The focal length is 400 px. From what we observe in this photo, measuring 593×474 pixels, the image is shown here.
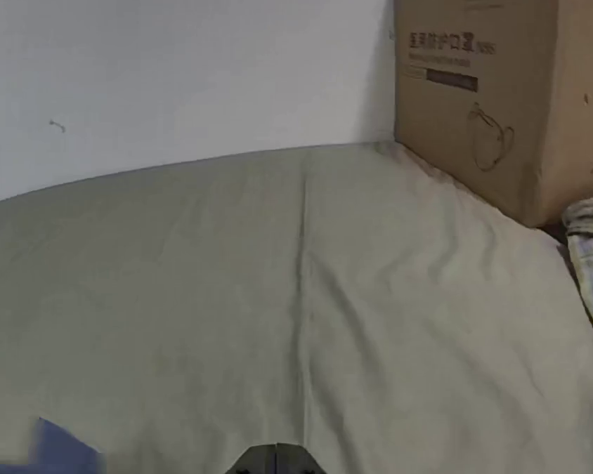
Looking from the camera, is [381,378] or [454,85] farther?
[454,85]

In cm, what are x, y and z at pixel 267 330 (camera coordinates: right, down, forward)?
(-2.9, 9.3, 39.1)

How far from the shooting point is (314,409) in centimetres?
29.8

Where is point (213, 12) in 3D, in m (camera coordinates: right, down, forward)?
(-0.198, -0.567, 0.894)

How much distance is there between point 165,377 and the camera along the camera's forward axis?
13.17 inches

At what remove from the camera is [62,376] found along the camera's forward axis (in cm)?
33.3

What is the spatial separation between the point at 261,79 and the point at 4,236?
0.721 metres

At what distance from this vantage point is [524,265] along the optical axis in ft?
1.596

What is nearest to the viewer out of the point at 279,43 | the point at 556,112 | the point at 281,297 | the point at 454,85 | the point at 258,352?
the point at 258,352

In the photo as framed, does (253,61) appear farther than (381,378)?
Yes

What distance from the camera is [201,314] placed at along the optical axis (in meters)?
0.419

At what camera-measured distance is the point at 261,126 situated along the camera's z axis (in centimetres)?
104.6

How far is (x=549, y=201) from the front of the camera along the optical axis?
58.6cm

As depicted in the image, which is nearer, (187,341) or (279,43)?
(187,341)

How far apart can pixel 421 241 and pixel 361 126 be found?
0.637m

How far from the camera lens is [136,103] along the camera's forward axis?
0.948m

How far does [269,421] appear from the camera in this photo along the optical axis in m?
0.288

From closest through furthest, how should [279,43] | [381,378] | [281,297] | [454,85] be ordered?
[381,378] < [281,297] < [454,85] < [279,43]

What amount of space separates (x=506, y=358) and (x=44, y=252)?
2.248 feet

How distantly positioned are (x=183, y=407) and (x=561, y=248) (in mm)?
561

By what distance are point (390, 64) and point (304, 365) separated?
954mm

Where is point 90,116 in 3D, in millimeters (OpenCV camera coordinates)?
(-532, -330, 931)

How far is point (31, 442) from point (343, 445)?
0.264m
